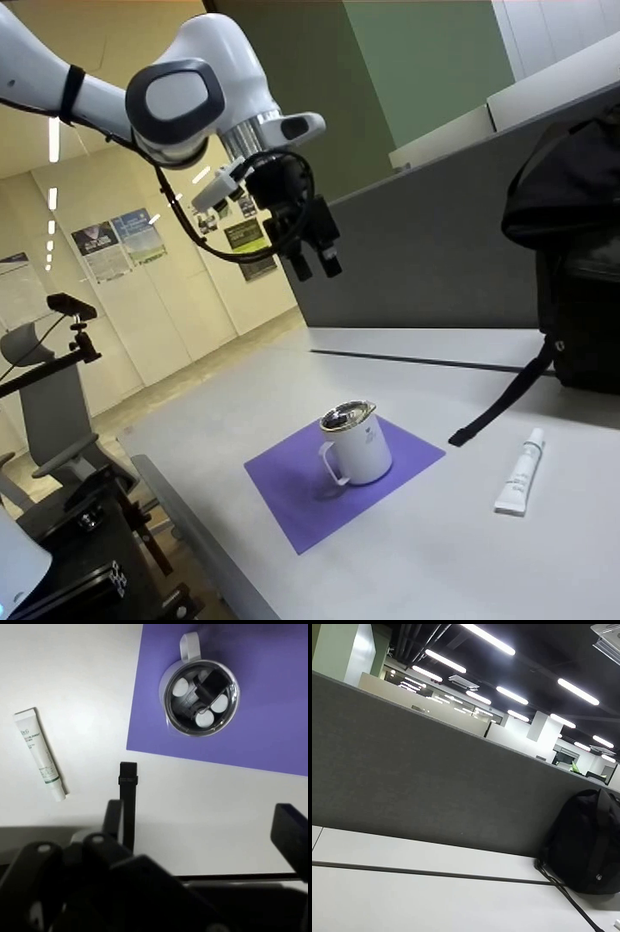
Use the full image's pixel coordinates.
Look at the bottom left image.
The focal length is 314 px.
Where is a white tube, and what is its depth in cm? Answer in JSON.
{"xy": [39, 752], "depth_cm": 46.1}
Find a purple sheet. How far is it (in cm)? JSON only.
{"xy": [285, 718], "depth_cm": 46.2}
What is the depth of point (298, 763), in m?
0.490
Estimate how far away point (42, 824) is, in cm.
52.8
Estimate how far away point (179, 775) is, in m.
0.497
